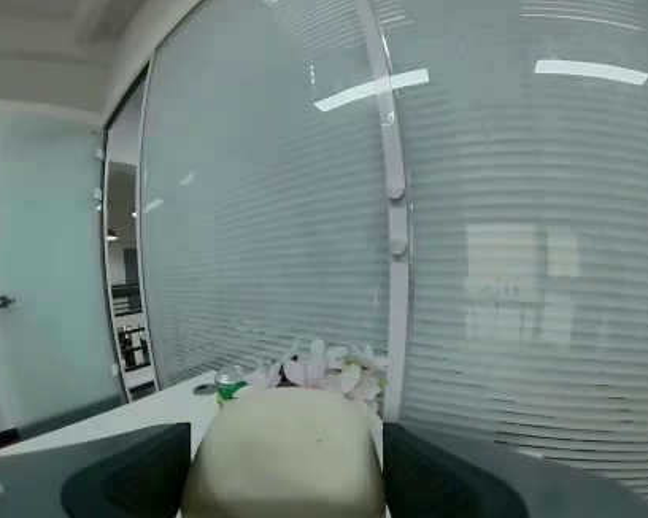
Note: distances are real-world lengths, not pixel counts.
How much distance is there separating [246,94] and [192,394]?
834 mm

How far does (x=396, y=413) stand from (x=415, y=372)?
90mm

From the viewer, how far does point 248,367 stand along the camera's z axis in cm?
61.5

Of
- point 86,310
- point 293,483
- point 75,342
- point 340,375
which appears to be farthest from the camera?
point 86,310

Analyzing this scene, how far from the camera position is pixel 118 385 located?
4.169 ft

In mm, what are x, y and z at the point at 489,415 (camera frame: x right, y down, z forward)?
(313, 262, 336)

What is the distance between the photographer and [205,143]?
71.5cm

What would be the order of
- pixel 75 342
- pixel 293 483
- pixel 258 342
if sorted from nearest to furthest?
pixel 293 483 < pixel 258 342 < pixel 75 342

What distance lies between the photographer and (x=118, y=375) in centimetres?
129.7

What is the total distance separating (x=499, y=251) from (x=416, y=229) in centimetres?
14.3

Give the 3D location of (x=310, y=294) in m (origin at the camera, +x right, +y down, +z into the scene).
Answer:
(-0.029, 0.079, 0.528)

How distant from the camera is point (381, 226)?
0.458 m

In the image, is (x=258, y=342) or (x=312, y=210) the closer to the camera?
(x=312, y=210)

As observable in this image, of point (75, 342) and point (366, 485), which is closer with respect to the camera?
point (366, 485)

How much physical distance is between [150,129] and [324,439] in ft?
4.553

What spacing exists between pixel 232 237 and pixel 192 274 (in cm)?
23.8

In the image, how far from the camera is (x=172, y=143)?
822mm

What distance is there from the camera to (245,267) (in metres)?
0.623

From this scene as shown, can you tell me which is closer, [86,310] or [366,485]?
[366,485]

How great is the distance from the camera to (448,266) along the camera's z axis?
0.399 meters

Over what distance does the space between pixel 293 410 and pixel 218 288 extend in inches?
26.63

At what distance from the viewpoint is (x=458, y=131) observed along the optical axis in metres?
0.393

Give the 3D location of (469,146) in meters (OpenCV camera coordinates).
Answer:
(0.250, -0.199, 0.385)
